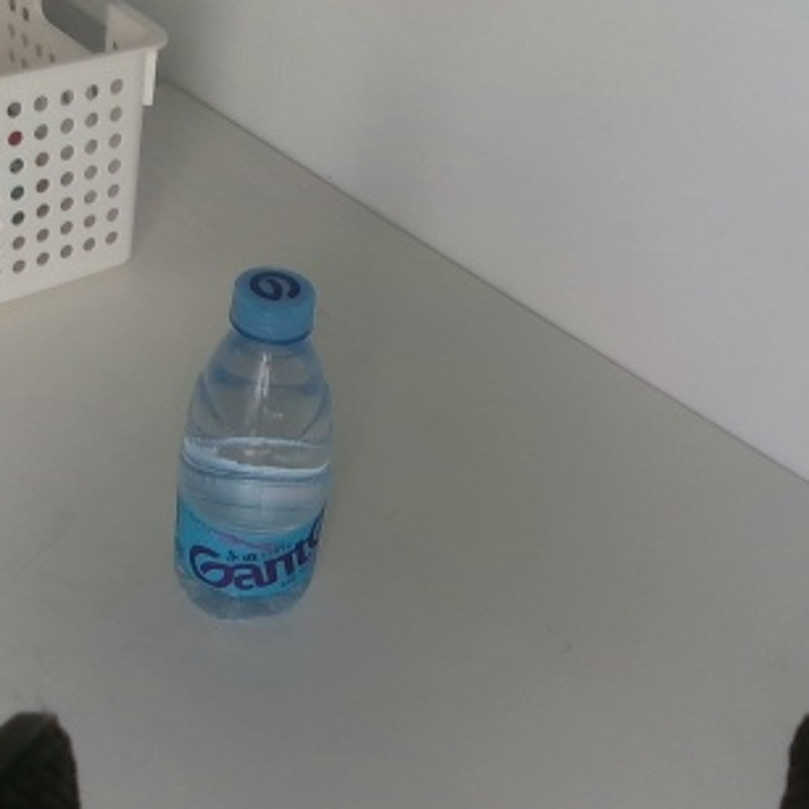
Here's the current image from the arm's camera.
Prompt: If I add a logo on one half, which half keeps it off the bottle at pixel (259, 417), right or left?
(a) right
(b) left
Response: a

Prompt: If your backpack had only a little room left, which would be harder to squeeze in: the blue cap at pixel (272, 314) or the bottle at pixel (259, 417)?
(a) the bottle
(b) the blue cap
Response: a

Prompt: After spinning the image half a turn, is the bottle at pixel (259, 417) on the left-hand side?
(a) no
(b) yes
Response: a

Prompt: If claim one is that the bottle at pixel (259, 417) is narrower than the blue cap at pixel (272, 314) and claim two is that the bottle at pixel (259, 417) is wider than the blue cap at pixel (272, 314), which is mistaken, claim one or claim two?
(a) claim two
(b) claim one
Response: b

